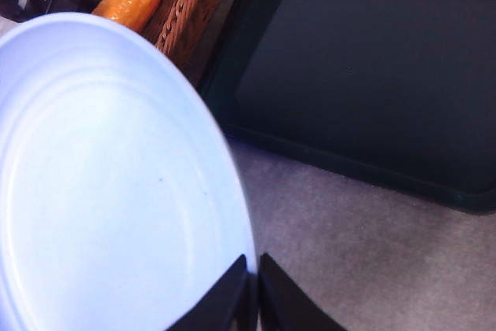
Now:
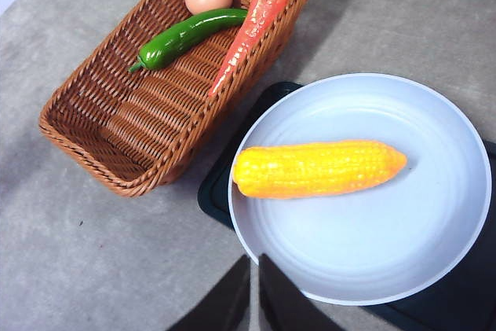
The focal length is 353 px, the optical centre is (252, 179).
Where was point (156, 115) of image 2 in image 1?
hidden
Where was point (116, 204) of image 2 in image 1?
hidden
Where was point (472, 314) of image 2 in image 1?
[485, 163]
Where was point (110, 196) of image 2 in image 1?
hidden
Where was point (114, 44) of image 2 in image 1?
out of view
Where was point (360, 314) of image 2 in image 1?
[368, 189]
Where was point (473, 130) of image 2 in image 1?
out of view
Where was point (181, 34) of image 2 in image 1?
out of view
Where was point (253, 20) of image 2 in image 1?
out of view
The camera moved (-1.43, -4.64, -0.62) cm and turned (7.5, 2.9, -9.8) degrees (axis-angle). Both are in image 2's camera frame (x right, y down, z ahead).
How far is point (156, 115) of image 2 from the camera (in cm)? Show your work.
Match in image 1: hidden, so can't triangulate
Depth by eye ≈ 39.8 cm
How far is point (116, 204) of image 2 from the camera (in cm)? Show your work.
Match in image 1: hidden, so can't triangulate
Depth by eye ≈ 37.9 cm
